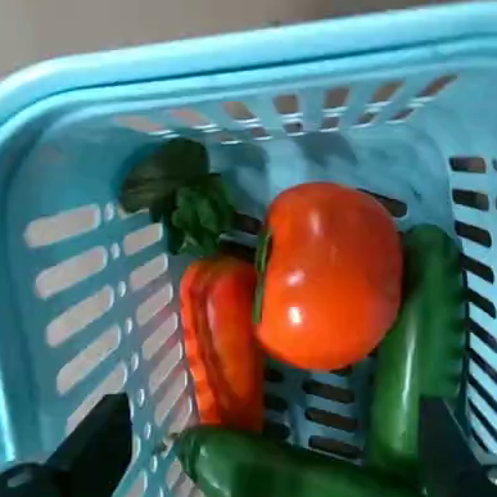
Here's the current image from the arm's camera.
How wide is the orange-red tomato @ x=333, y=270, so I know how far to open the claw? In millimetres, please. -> The orange-red tomato @ x=333, y=270 has a width of 62 millimetres.
